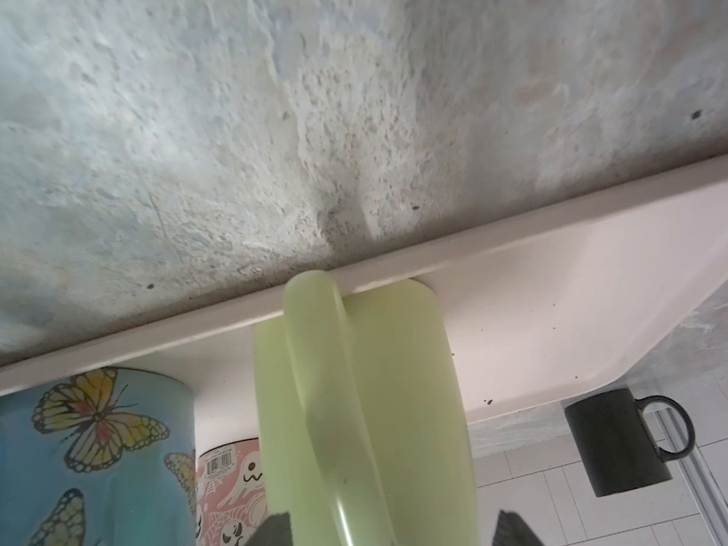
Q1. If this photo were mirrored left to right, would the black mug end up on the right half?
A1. no

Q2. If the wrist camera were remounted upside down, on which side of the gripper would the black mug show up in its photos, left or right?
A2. left

